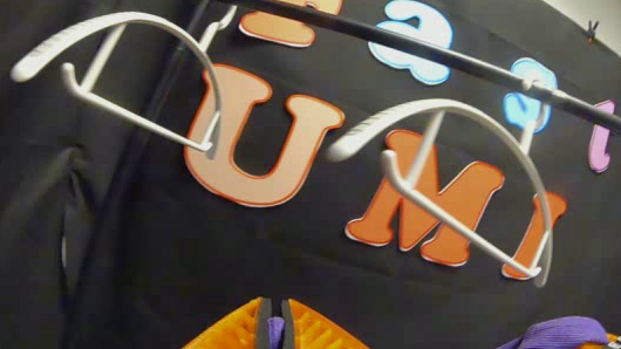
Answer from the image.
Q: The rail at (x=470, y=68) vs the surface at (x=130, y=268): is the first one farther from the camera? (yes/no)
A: no
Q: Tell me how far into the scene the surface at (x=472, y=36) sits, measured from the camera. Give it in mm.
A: about 852 mm
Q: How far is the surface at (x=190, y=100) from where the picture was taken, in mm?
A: about 755 mm
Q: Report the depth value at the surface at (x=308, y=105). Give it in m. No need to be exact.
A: about 0.77 m
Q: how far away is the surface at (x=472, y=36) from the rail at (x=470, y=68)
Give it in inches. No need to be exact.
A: about 26 in
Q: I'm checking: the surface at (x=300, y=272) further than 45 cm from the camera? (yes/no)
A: yes
